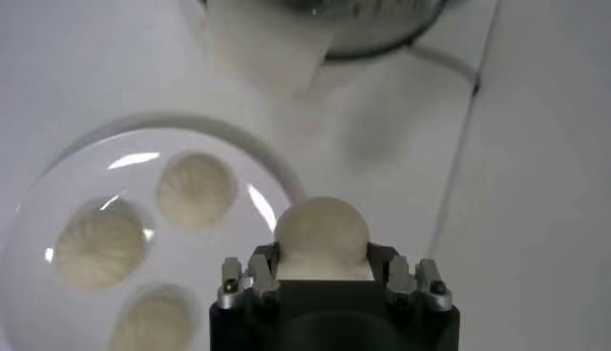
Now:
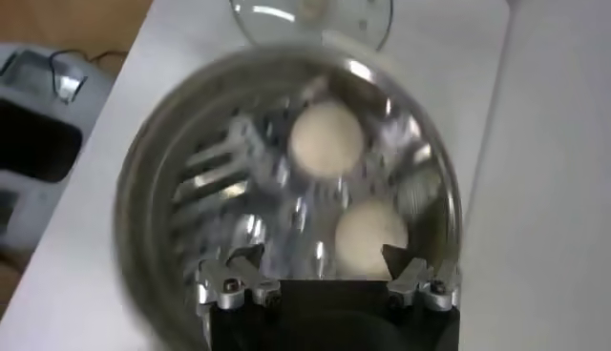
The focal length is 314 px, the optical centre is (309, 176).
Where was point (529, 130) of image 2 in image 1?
out of view
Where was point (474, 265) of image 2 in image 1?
[475, 115]
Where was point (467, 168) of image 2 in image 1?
[481, 25]
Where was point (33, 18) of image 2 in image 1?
out of view
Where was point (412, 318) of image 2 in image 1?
on the gripper
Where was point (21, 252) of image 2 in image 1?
out of view
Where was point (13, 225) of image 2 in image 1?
out of view
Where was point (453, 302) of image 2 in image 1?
on the gripper
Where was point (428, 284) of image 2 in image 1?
on the gripper
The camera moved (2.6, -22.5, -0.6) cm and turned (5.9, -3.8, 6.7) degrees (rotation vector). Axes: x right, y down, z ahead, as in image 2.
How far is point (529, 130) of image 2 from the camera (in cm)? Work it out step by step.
Same point in image 1: out of view, so can't triangulate
Depth by eye ≈ 53.1 cm
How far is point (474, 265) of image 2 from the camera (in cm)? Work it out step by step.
Same point in image 1: (475, 115)
Lens distortion: small
With the camera's turn undone = (475, 115) rotated by (-5.9, 3.8, -6.7) degrees = (493, 126)
Parallax in y = 126 - 265 = -139 px
Pixels from centre = 126 - 176 = -50 px
Depth = (focal length * move down - pixels from centre * move ahead) / parallax = (314 * (-22.5) - (-50) * (-0.6)) / (-139) = (-7065 - 30) / (-139) = -7095 / (-139) = 51.0 cm
